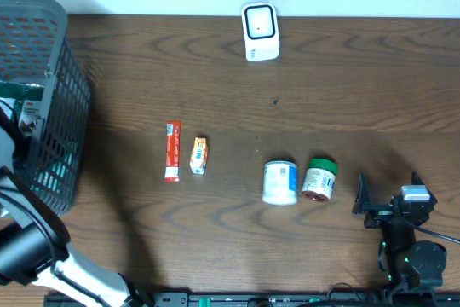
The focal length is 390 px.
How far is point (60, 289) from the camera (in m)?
0.556
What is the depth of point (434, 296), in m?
0.647
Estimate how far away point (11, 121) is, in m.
0.678
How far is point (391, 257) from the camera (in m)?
0.680
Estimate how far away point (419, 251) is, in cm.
60.0
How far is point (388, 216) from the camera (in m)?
0.694
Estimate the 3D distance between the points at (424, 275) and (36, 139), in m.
0.767
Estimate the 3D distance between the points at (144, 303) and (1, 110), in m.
0.446
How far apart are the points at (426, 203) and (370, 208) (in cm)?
10.2
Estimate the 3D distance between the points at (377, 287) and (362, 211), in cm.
14.8
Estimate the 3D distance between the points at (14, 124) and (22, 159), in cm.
8.2
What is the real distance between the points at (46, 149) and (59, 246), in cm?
37.5
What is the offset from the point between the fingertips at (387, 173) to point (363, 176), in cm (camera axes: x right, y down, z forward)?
-5.1, 0.6, -1.3
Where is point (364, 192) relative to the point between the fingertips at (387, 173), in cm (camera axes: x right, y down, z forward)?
-5.8, 3.3, -4.2
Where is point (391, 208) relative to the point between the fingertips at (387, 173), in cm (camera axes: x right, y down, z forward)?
-1.7, 5.9, -6.6
